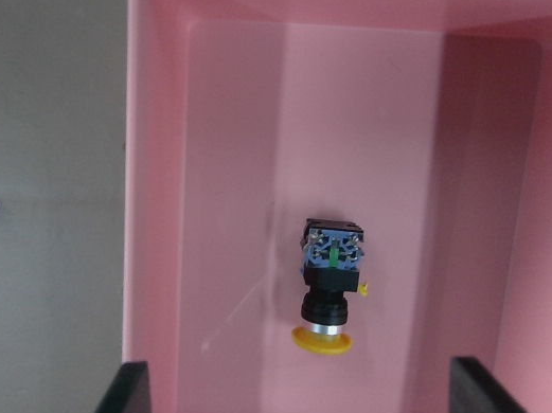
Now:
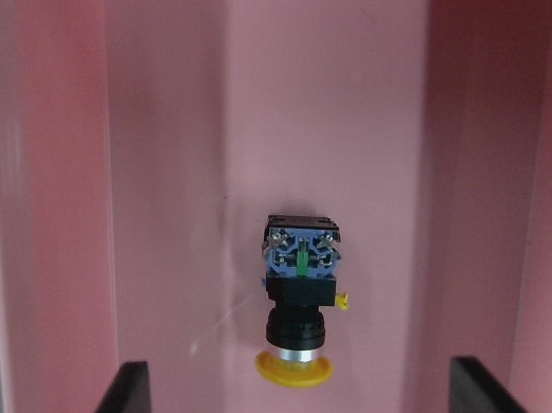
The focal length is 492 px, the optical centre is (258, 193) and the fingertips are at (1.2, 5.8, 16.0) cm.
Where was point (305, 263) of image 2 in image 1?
[336, 257]
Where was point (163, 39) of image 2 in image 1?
[233, 78]
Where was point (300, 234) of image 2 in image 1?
[333, 234]
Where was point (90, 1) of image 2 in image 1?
[180, 47]
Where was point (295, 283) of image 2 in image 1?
[327, 272]
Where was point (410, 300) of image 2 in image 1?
[417, 291]
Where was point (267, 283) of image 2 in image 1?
[305, 271]
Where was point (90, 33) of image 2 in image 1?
[178, 71]
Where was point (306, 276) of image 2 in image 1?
[336, 268]
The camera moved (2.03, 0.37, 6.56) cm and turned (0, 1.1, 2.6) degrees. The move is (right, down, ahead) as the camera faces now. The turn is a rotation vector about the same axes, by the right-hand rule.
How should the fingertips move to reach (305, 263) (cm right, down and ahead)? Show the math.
In image 1: (336, 257)
Lens distortion: small
With the camera's turn undone = (336, 257) rotated by (0, -1.1, -2.6) degrees = (329, 253)
Shift in x = 329 - 305 = 24 px
Pixels from centre = 329 - 258 = 71 px
Depth = (focal length * move right - pixels from centre * move ahead) / shift = (492 * 2.03 - 71 * 6.56) / 24 = (998.76 - 465.76) / 24 = 533 / 24 = 22.2 cm
Right of the camera = (x - centre x) * depth / focal length = (305 - 258) * 22.2 / 492 = 2.1 cm
Down from the camera = (y - centre y) * depth / focal length = (263 - 193) * 22.2 / 492 = 3.2 cm
Offset = (right, down, depth) - fingertips = (2.1, 3.2, 22.2) - (1.2, 5.8, 16.0) = (0.9, -2.6, 6.2) cm
Between the fingers? no
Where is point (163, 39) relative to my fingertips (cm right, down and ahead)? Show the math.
In image 1: (233, 78)
Lens distortion: small
With the camera's turn undone = (233, 78) rotated by (0, -1.1, -2.6) degrees = (218, 79)
Shift in x = 218 - 163 = 55 px
Pixels from centre = 218 - 258 = -40 px
Depth = (focal length * move right - pixels from centre * move ahead) / shift = (492 * 2.03 - (-40) * 6.56) / 55 = (998.76 - (-262.4)) / 55 = 1261.16 / 55 = 22.9 cm
Right of the camera = (x - centre x) * depth / focal length = (163 - 258) * 22.9 / 492 = -4.4 cm
Down from the camera = (y - centre y) * depth / focal length = (39 - 193) * 22.9 / 492 = -7.2 cm
Offset = (right, down, depth) - fingertips = (-4.4, -7.2, 22.9) - (1.2, 5.8, 16.0) = (-5.6, -13.0, 6.9) cm
Between the fingers? no
